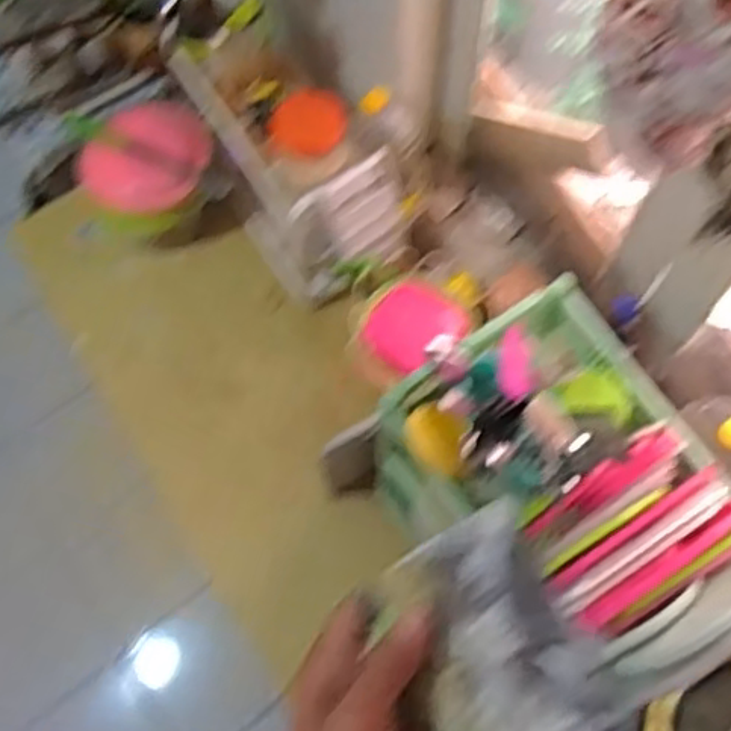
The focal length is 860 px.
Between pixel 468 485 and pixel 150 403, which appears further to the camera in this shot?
pixel 150 403

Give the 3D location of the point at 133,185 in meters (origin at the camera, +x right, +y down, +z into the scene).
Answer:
(-0.401, -0.315, 1.477)

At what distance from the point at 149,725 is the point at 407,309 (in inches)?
59.23

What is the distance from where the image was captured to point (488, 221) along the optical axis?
1.46m

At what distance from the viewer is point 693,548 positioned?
2.764 ft

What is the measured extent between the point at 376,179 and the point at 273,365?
0.55 metres

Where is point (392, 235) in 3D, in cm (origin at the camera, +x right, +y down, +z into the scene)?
(4.4, -21.2, 137.2)

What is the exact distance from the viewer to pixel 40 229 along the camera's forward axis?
5.525 ft

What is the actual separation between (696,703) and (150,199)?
43.75 inches

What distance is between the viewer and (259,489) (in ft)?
5.79

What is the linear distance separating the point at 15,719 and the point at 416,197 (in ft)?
5.61

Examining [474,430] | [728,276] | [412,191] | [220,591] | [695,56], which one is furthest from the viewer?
[220,591]

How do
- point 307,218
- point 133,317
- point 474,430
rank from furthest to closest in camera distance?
point 133,317 > point 307,218 > point 474,430

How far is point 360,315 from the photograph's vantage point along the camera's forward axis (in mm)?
1292

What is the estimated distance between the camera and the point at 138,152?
4.710 feet

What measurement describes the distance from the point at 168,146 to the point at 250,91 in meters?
0.20

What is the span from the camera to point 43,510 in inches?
78.83

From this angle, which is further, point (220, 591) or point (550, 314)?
point (220, 591)

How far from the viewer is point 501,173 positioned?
1.42 meters

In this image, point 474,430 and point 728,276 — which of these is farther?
point 728,276

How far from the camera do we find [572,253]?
4.267 ft

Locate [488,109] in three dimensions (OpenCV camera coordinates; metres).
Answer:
(0.194, -0.405, 1.318)

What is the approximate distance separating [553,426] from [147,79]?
1.25 m
